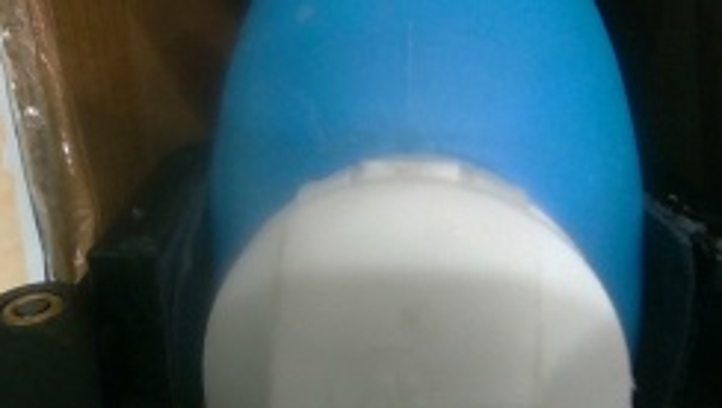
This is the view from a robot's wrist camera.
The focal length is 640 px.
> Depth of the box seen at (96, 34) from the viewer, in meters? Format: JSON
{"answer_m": 0.097}
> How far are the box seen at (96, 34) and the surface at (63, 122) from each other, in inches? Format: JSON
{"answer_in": 0.7}
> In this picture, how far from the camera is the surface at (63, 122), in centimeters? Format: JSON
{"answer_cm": 8.8}
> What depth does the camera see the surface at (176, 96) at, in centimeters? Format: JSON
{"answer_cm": 10.4}
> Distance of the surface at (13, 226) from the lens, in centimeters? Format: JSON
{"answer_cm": 28.7}
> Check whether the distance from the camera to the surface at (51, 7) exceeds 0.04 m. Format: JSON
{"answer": true}
